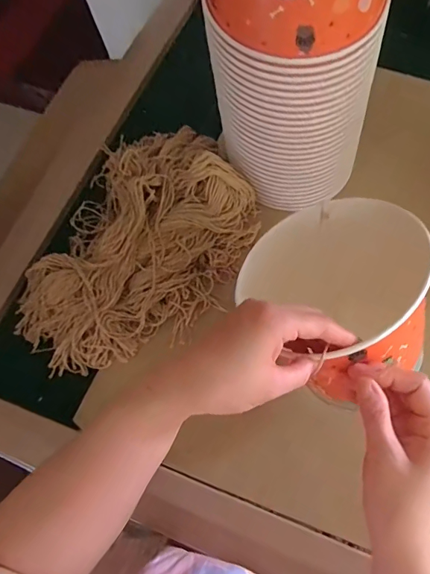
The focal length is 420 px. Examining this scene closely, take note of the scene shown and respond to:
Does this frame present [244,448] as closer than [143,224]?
Yes

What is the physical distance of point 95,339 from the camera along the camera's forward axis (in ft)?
1.593

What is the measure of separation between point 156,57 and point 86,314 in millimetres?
407

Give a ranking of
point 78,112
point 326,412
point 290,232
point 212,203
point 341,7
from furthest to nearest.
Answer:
point 78,112
point 212,203
point 326,412
point 290,232
point 341,7

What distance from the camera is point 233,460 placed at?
44.9 cm

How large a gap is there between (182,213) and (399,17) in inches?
21.34

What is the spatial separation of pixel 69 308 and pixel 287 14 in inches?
13.77

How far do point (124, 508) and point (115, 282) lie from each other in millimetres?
248

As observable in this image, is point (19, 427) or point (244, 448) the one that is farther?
point (19, 427)

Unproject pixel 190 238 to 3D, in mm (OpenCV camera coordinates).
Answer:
(-24, -50, 491)

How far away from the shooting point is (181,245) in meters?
0.491

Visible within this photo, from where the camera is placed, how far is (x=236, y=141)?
0.495m

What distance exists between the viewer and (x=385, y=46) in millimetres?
738

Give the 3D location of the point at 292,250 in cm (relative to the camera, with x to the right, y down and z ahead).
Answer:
(7.3, -3.1, 38.4)

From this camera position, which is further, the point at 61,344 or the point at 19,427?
the point at 19,427

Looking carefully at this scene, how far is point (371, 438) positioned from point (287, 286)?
0.159m

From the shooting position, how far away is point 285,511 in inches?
17.24

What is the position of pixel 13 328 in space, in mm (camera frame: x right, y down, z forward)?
(-232, 54, 541)

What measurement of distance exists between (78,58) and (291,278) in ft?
3.348

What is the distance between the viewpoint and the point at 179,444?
0.447 m

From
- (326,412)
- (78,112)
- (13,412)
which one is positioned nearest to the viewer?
(326,412)

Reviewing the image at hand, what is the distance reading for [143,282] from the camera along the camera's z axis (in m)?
0.491

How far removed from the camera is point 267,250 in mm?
382
